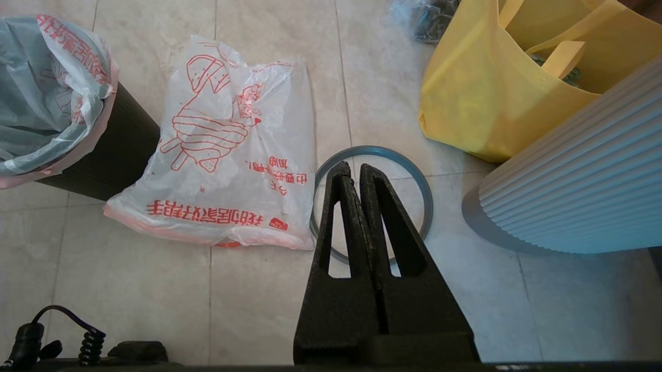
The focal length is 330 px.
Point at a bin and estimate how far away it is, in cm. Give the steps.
Location: (111, 160)
Endpoints: (77, 192), (145, 112)
Span in the image = sqrt((145 - 77)**2 + (192 - 112)**2) = 105 px
True span ~ 18.4 cm
Distance from the camera = focal length * true span / span in the image = 330 * 18.4 / 105 = 57.8 cm
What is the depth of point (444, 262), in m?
0.664
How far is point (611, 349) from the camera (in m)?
0.613
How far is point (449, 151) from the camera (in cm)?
73.3
